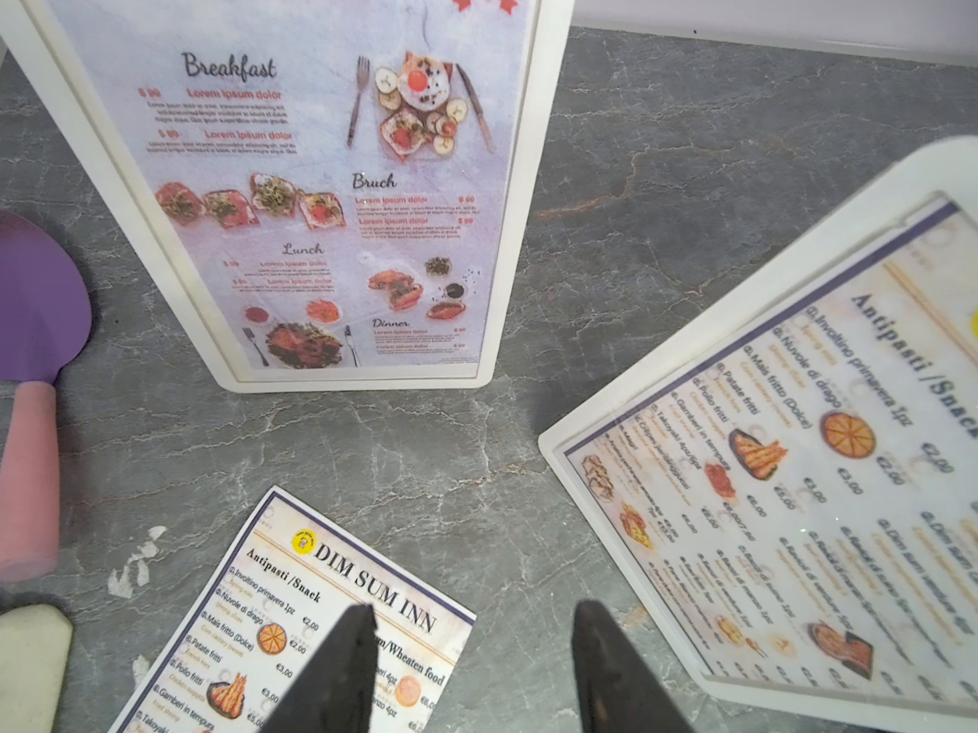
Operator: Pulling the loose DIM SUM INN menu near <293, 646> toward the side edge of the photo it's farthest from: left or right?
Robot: right
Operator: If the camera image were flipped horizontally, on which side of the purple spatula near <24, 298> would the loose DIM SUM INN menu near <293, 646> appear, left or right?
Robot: left
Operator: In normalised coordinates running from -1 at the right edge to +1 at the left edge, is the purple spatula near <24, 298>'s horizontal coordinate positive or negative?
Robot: positive
